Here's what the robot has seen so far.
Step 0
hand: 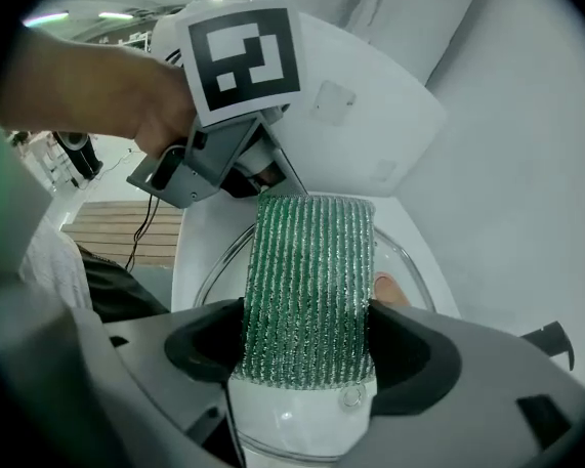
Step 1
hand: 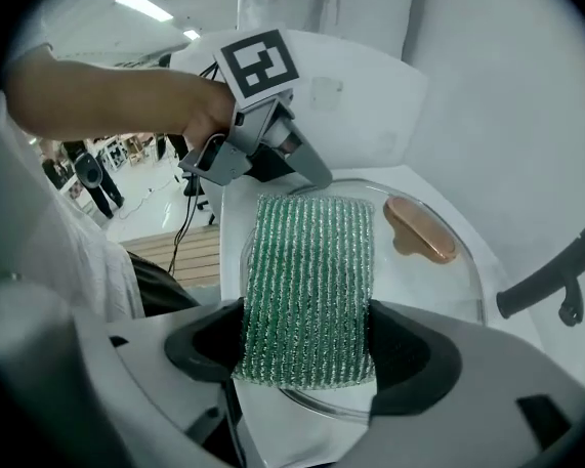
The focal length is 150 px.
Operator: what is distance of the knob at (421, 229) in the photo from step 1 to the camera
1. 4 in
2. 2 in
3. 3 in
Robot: 1
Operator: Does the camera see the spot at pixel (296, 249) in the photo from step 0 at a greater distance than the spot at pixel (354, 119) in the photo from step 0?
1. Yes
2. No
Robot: 2
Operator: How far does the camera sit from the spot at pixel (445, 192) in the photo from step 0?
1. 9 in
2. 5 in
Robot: 1
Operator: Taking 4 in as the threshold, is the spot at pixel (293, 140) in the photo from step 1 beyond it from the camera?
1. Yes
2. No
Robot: 1
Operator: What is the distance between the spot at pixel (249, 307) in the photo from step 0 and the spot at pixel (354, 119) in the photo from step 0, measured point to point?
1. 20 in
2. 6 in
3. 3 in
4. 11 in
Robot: 4
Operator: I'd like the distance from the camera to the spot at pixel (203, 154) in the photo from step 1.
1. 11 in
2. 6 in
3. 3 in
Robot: 2
